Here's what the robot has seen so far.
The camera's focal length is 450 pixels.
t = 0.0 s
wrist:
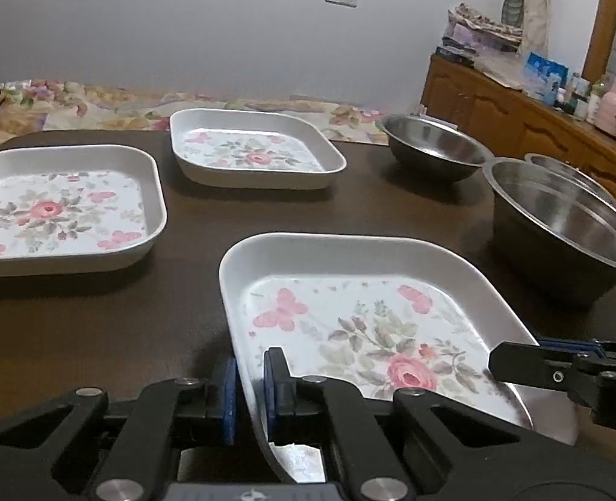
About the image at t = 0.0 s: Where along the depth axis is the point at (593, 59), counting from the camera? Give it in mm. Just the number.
1661
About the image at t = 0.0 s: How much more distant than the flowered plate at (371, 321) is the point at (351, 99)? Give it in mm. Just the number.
2135
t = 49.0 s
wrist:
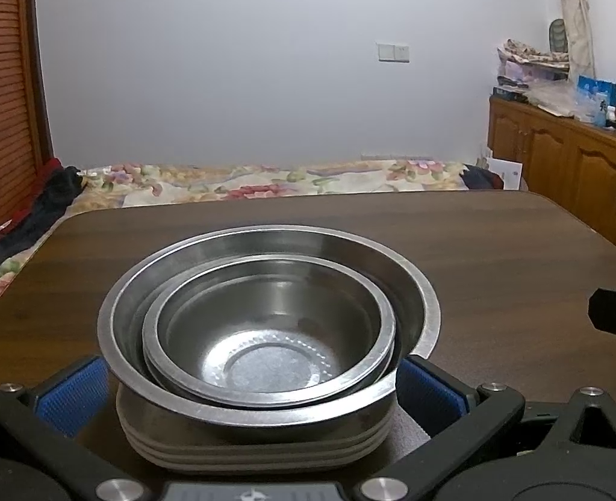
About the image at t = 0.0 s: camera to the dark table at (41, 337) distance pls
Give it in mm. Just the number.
188
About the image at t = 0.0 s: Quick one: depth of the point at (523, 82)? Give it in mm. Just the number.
1729
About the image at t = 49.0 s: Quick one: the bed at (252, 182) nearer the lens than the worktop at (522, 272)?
no
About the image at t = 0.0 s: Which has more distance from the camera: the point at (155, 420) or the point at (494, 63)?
point at (494, 63)
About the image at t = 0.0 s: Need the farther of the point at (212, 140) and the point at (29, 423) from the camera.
point at (212, 140)
